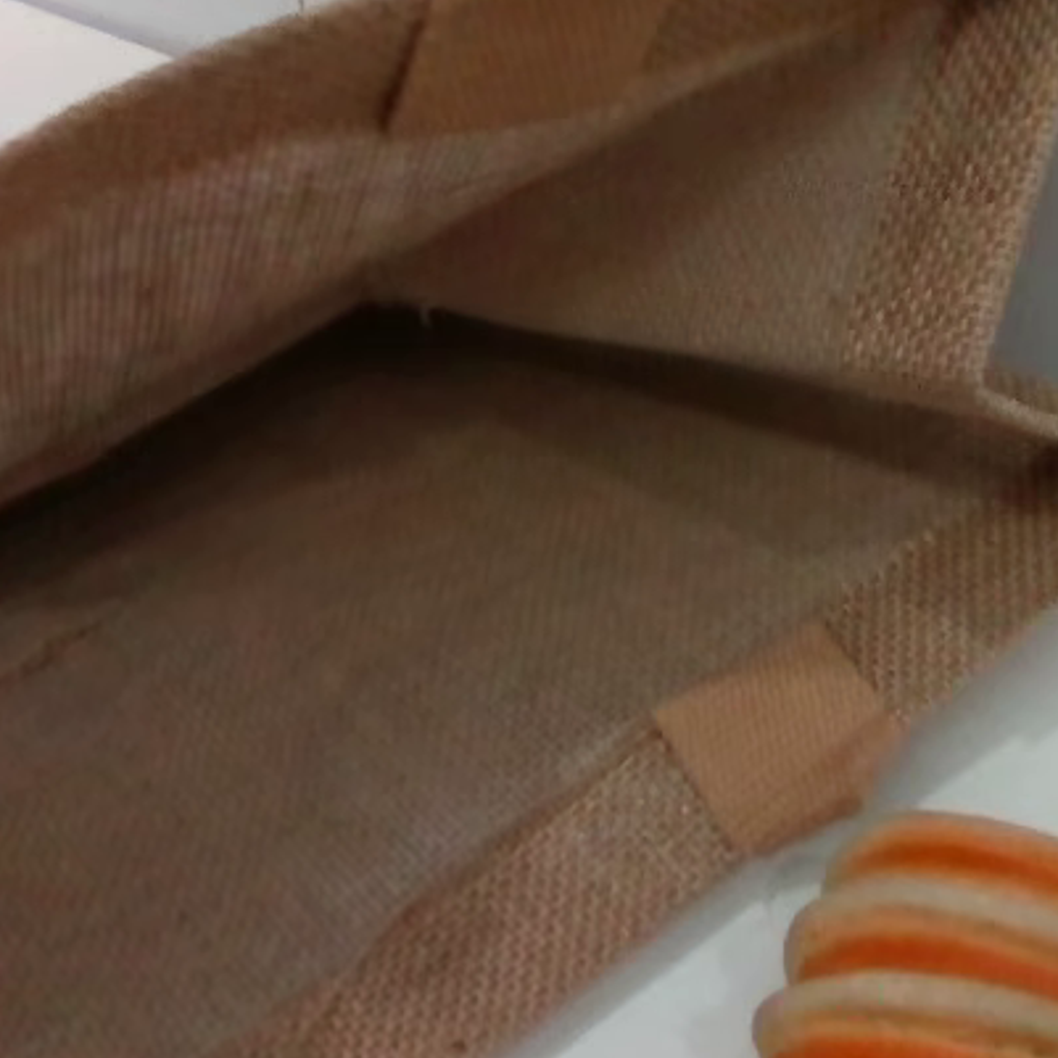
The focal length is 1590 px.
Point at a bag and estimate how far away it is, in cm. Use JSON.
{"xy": [444, 436], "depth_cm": 32.7}
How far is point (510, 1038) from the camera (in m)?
0.228
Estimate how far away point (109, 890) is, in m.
0.255
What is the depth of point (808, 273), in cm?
24.9
